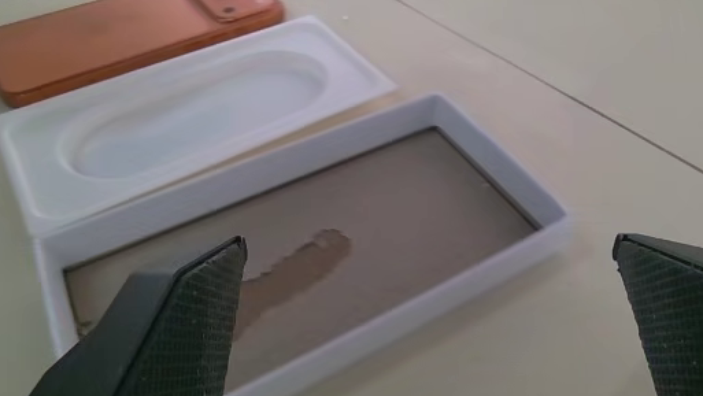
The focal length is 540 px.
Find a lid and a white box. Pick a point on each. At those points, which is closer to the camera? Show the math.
Lid: pixel (95, 147), depth ~ 26.7 cm
White box: pixel (122, 226), depth ~ 21.9 cm
Depths: 21.9 < 26.7
Answer: white box
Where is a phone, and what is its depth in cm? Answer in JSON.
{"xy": [50, 55], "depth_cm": 29.7}
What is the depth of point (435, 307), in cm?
19.3
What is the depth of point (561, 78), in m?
0.305
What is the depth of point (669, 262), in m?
0.084
